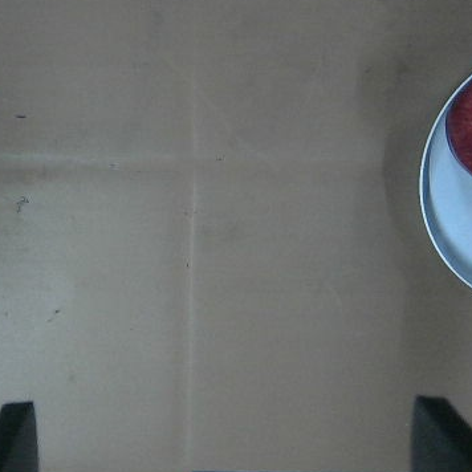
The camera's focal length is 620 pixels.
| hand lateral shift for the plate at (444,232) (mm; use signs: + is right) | 173 |
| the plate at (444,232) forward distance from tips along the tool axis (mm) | 266 |
